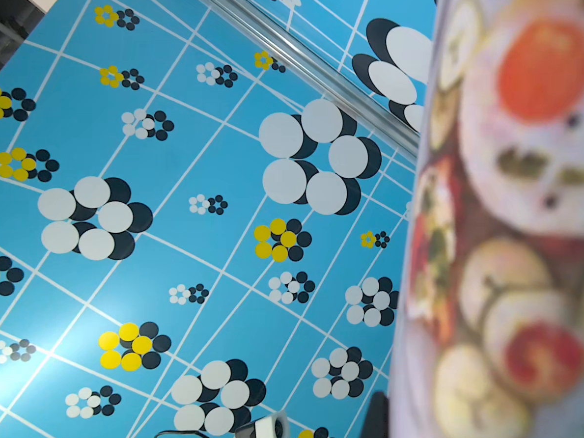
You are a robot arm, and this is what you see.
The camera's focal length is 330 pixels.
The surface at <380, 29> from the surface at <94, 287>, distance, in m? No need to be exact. 0.58m
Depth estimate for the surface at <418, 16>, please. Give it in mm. 360mm
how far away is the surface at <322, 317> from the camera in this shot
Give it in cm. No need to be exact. 64cm
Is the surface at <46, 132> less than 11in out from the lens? No
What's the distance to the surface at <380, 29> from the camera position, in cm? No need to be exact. 42cm
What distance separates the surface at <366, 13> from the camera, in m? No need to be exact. 0.42m
